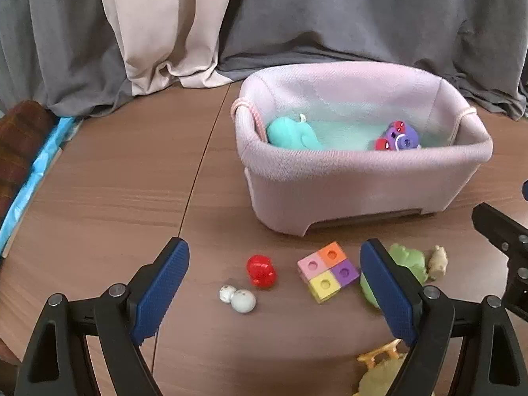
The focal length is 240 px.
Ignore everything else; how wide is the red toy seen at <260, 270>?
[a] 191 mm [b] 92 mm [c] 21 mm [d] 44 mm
c
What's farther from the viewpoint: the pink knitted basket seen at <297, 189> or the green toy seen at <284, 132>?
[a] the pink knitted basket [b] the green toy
b
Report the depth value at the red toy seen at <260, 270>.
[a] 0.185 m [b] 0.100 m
a
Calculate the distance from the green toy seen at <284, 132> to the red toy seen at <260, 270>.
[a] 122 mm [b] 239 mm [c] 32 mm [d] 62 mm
a
